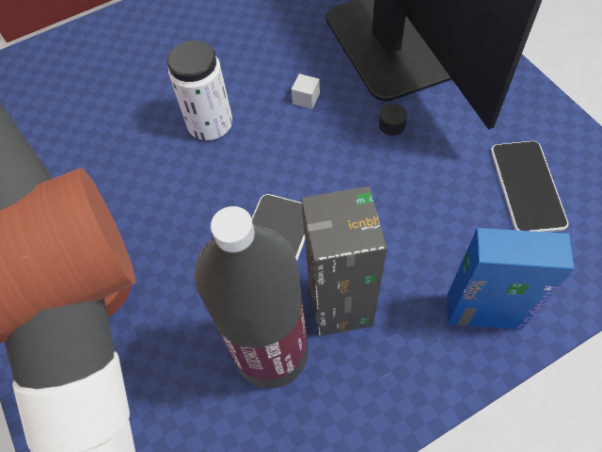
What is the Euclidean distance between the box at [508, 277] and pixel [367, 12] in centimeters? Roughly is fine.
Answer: 57
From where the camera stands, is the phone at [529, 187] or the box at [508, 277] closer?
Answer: box
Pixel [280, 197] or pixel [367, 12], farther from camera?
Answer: pixel [367, 12]
